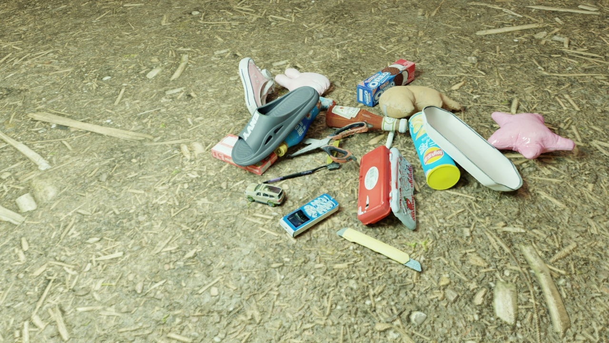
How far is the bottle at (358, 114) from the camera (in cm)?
111.2
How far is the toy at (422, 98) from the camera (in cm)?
116.6
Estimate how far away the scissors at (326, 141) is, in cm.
106.1
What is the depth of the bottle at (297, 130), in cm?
110.4
